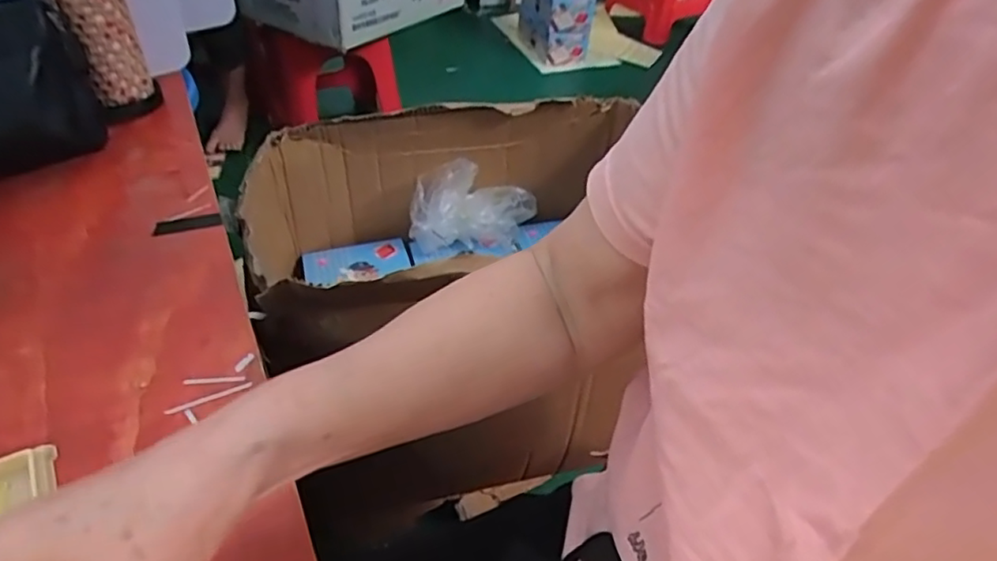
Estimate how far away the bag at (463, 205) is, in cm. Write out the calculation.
Endpoints: (409, 208), (537, 209)
Actual span ≈ 17.6 cm
Span in the image = sqrt((537 - 409)^2 + (209 - 208)^2) = 128 px
Focal length ≈ 620 px
Depth = focal length * actual span / span in the image = 620 * 17.6 / 128 = 85.2 cm
